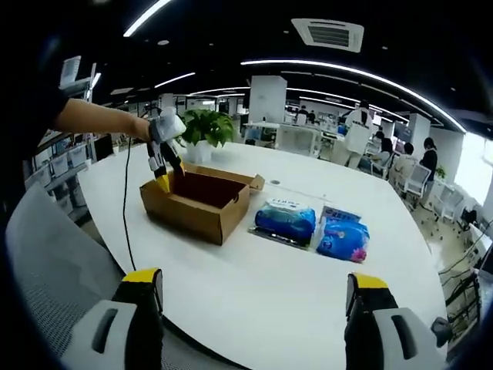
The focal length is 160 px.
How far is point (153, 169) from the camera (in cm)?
32.7
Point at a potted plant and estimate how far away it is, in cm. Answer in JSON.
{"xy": [209, 127], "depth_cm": 74.4}
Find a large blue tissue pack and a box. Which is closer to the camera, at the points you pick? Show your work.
Large blue tissue pack: pixel (288, 219), depth ~ 37.2 cm
Box: pixel (206, 203), depth ~ 49.7 cm
Depths: 37.2 < 49.7
Answer: large blue tissue pack
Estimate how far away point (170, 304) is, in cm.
21.2
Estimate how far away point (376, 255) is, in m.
0.327
